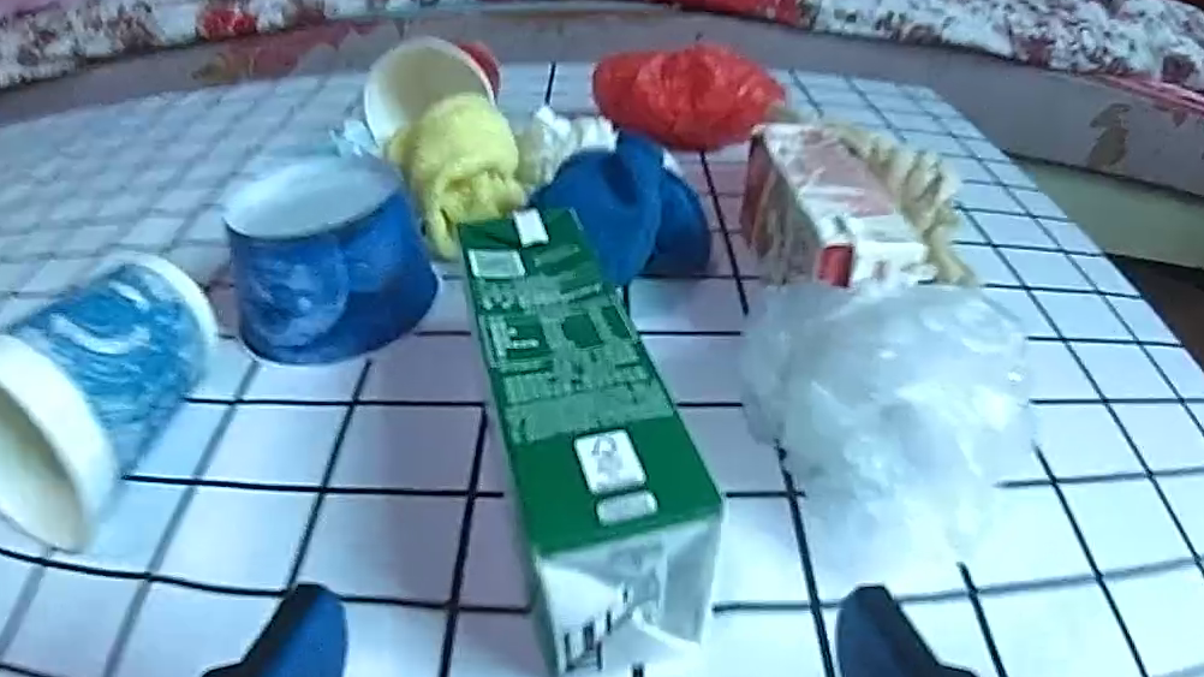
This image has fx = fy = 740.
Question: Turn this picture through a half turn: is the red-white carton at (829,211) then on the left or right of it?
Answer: left

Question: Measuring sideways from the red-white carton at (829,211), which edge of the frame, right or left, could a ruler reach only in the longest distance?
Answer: left

